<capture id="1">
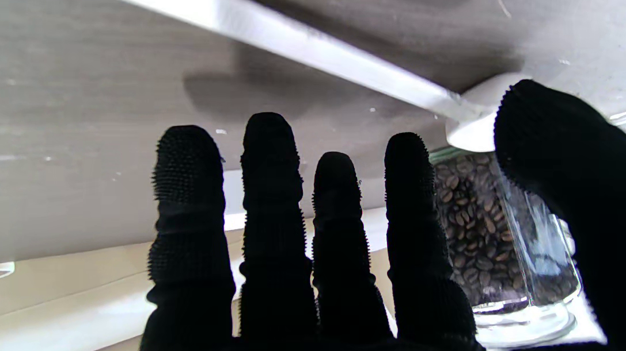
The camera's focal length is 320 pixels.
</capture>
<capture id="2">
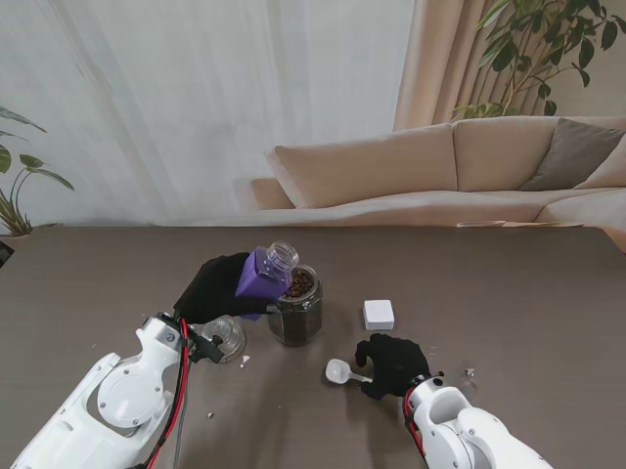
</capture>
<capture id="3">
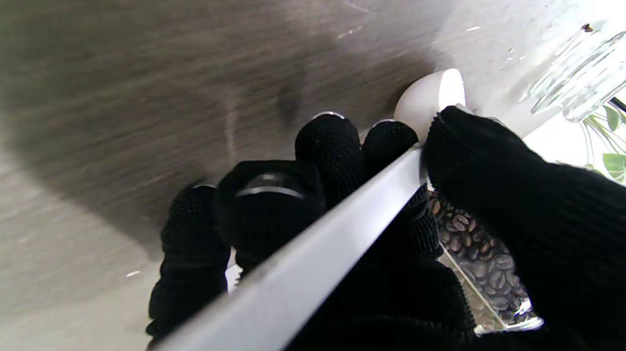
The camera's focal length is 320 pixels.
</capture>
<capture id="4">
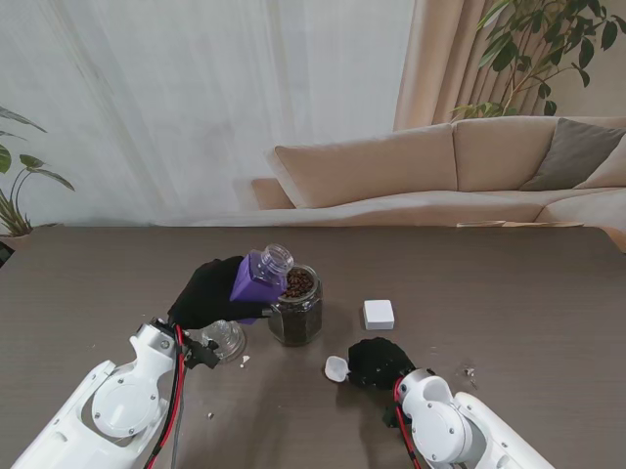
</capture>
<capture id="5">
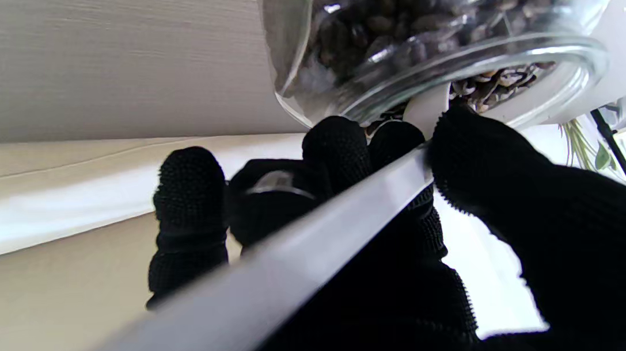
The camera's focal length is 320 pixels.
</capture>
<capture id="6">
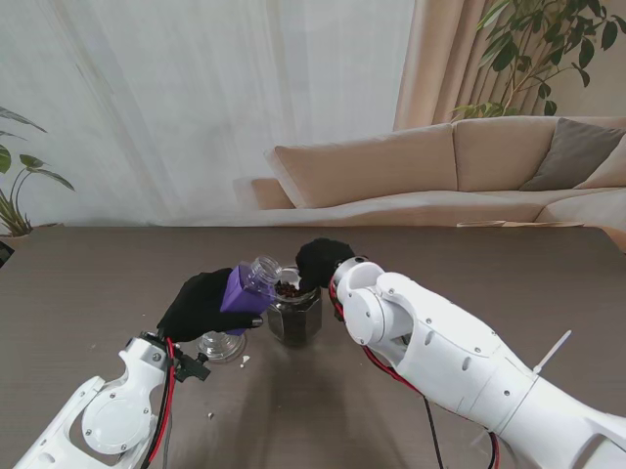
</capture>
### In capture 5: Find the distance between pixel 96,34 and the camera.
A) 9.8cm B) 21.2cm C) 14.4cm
B)

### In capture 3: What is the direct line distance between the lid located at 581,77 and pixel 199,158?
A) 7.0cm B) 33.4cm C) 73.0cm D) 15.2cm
B)

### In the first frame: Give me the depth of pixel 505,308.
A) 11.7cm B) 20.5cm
B)

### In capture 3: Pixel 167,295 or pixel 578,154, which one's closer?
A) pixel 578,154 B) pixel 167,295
B)

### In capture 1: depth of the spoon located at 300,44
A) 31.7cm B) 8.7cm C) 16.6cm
B)

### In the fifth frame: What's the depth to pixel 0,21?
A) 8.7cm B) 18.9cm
B)

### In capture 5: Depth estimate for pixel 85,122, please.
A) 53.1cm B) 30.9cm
B)

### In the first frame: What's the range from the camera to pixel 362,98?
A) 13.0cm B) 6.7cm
A)

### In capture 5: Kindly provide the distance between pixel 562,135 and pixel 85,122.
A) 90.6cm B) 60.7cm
A)

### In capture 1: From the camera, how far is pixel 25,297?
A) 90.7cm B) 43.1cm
B)

